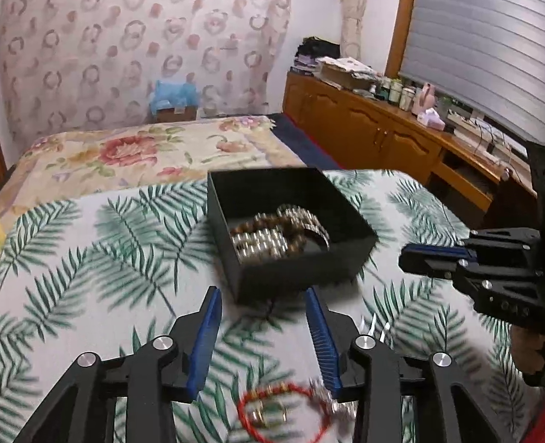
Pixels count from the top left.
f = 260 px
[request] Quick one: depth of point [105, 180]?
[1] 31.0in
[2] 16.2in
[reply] 1
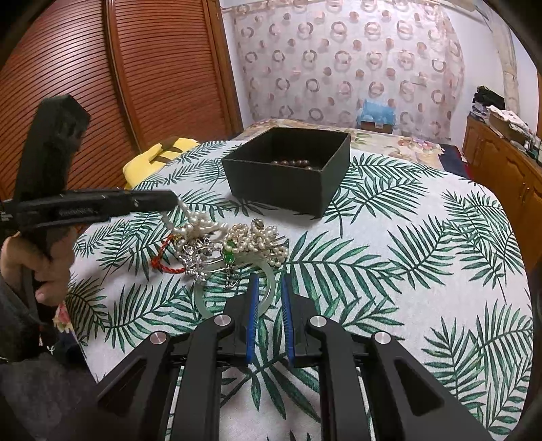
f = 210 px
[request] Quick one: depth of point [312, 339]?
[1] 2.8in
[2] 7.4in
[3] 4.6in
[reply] 1
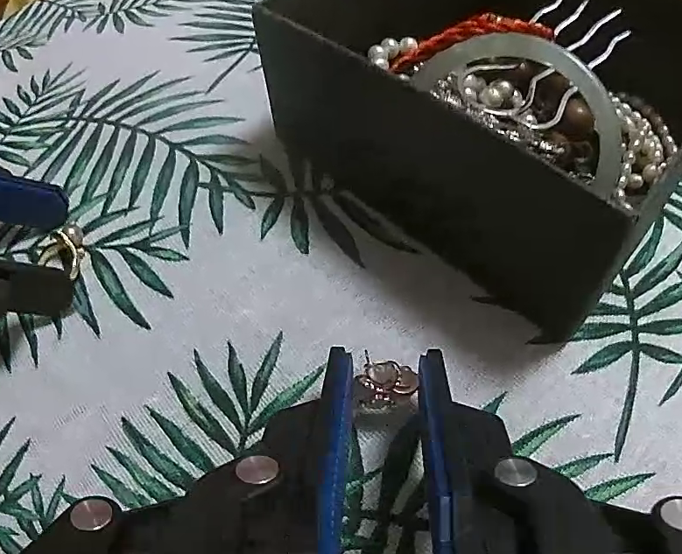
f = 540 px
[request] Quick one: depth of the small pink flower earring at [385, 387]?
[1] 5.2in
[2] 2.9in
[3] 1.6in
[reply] 1
